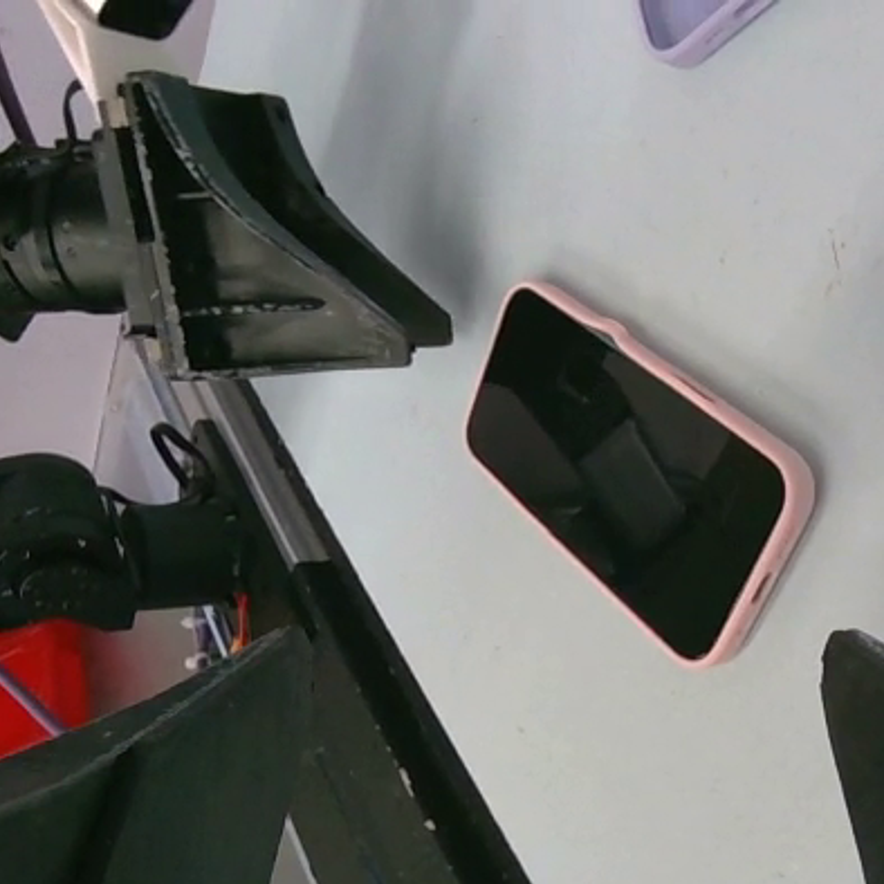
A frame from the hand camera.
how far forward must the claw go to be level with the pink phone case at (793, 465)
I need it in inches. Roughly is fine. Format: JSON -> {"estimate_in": 4}
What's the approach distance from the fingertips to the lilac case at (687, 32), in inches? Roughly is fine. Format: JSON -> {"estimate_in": 8}
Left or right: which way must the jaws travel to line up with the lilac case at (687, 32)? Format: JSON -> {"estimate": "right"}
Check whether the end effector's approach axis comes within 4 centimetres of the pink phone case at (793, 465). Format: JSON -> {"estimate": false}
